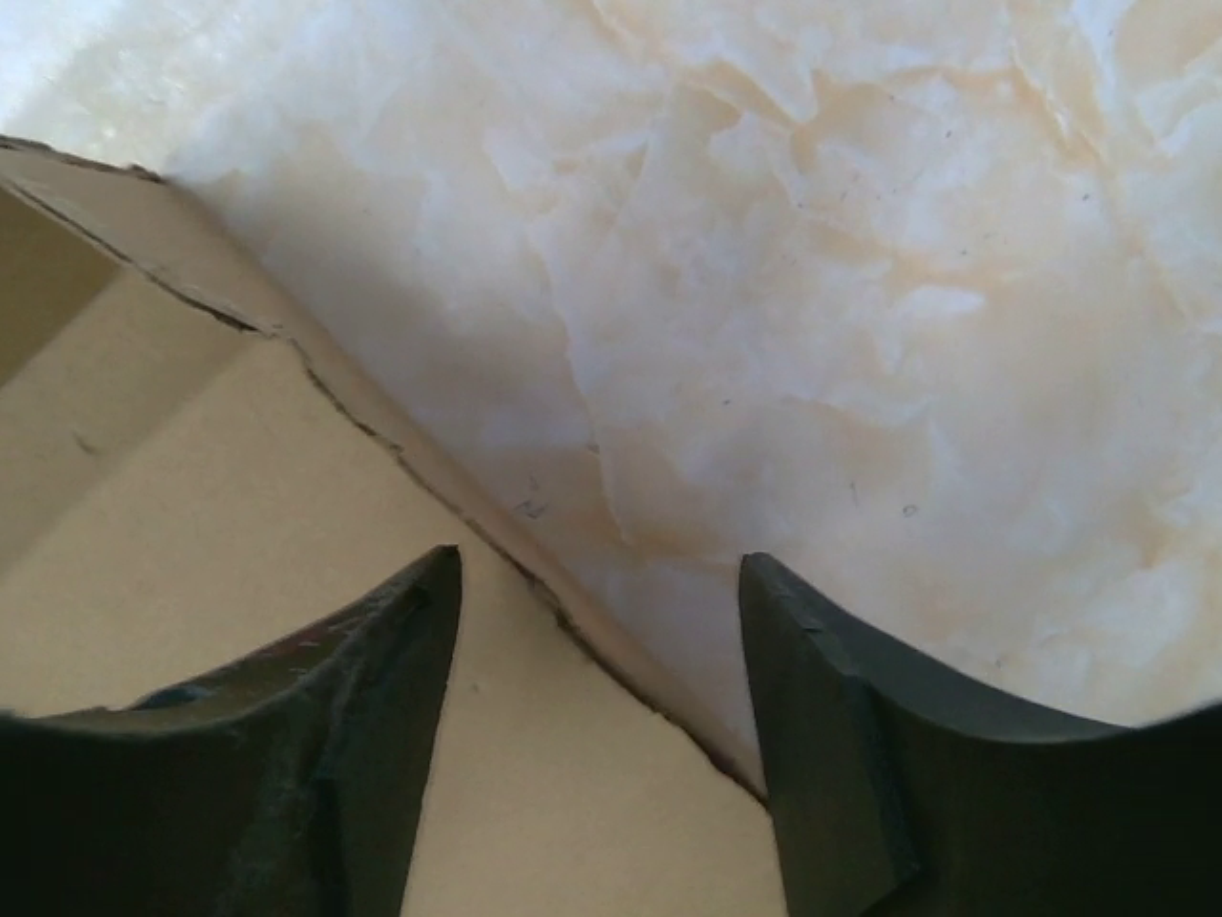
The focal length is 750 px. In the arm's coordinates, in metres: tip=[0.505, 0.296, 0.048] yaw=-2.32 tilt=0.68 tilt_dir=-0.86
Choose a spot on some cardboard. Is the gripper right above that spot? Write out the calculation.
Cardboard: pixel (210, 488)
Where the gripper would land: (584, 531)
Offset right in the image ≈ -0.082 m
Offset up in the image ≈ 0.011 m
Image right, in the arm's axes = (cos(yaw), sin(yaw)) = (cos(-2.32), sin(-2.32)) = (-0.681, -0.732)
Image up, in the arm's axes = (-sin(yaw), cos(yaw)) = (0.732, -0.681)
Move = offset right · image right + offset up · image up = -0.082 · (-0.681, -0.732) + 0.011 · (0.732, -0.681) = (0.064, 0.053) m
New position = tip + move = (0.505, 0.296) + (0.064, 0.053) = (0.569, 0.349) m
Distance to move = √(0.064² + 0.053²) = 0.083 m
Lined up (within 0.02 m)? 0.083 ≥ 0.02, so no
